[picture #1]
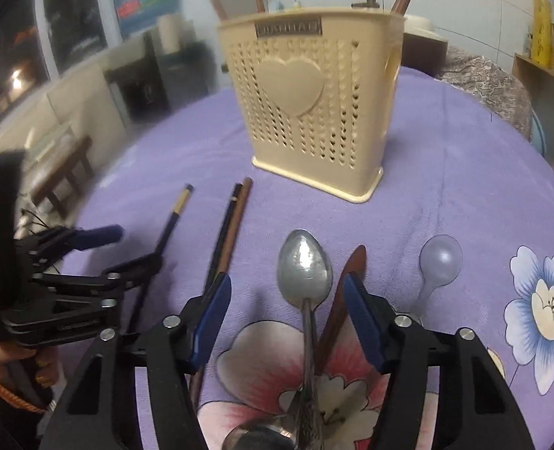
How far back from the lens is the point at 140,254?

Roughly 194 mm

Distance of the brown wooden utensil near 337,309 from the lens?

Roughly 138 mm

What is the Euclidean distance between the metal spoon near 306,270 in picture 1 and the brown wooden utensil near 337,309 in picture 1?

Roughly 33 mm

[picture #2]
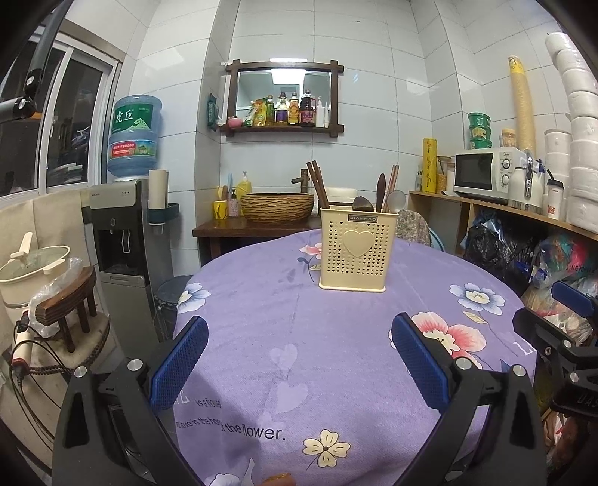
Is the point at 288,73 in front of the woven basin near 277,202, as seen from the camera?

No

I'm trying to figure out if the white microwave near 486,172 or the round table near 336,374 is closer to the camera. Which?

The round table

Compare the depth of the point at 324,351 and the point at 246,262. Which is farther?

The point at 246,262

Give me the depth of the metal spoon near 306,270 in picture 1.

Roughly 150 mm

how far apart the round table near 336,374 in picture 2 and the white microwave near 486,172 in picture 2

Roughly 1151 mm

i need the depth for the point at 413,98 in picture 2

Roughly 1254 mm

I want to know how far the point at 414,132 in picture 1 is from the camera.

Roughly 258 mm

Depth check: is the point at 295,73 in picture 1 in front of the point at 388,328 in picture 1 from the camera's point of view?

No

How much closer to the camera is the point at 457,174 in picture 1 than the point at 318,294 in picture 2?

221 mm

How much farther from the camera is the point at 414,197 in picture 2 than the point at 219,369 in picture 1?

1320 mm

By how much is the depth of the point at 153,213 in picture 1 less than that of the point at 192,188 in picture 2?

782 mm

